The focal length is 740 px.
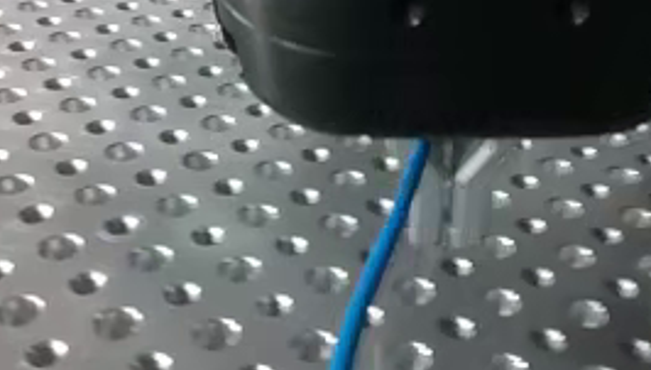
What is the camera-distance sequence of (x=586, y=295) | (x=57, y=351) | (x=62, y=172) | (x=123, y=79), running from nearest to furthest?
(x=57, y=351) < (x=586, y=295) < (x=62, y=172) < (x=123, y=79)

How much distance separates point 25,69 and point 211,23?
6.5 cm

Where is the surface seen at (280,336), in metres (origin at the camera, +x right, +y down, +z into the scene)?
(-0.009, 0.031, 0.155)

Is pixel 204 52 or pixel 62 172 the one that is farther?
pixel 204 52

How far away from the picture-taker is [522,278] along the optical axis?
17.4 cm

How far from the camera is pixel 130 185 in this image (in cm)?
19.3

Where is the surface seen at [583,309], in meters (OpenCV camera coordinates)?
(0.059, 0.029, 0.166)

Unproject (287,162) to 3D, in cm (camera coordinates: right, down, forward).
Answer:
(-1.0, -0.6, 20.6)

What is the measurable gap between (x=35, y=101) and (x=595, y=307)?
0.164 meters

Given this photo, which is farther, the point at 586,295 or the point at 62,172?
the point at 62,172

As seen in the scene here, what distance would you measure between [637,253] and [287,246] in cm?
8.9

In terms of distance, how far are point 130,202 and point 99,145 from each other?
2.7cm

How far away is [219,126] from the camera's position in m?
0.222

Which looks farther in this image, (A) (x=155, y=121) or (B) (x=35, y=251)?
(A) (x=155, y=121)

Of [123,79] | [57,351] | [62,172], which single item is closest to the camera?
[57,351]

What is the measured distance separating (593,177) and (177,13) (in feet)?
0.530

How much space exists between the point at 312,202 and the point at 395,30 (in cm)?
11.8

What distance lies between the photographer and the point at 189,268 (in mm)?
170

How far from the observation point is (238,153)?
0.208 m

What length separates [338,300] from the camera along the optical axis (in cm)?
16.5

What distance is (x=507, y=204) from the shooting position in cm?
19.7

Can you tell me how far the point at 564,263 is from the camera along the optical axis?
17.9 cm

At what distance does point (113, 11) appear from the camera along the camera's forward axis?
0.276 meters
